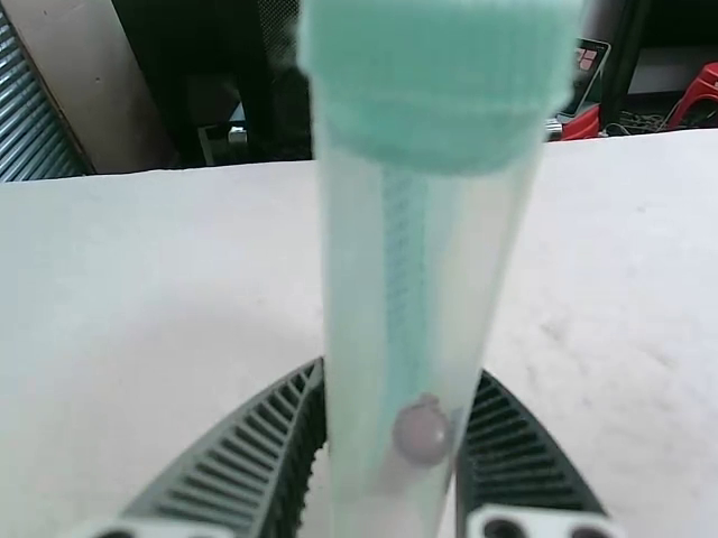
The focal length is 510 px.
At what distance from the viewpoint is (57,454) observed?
24.1cm

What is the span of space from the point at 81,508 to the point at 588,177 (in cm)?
39.0

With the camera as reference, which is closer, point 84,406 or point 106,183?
point 84,406

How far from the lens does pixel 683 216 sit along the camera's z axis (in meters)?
0.352

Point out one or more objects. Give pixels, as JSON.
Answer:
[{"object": "pouch", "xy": [432, 224]}]

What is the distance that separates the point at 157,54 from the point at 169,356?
1.120m

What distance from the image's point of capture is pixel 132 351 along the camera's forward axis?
288 mm

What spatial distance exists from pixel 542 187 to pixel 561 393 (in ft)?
0.624

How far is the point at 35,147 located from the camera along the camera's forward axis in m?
0.827

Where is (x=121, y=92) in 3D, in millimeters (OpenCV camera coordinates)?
(-523, -393, 1118)

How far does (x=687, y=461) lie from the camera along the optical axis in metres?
0.223

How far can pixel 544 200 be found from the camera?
0.376 metres

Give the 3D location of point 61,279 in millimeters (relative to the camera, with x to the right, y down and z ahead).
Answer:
(-199, 6, 339)

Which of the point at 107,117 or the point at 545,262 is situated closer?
the point at 545,262

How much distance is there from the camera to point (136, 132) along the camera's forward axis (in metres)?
1.191

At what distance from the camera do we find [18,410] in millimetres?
261

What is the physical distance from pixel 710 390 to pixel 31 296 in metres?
0.394
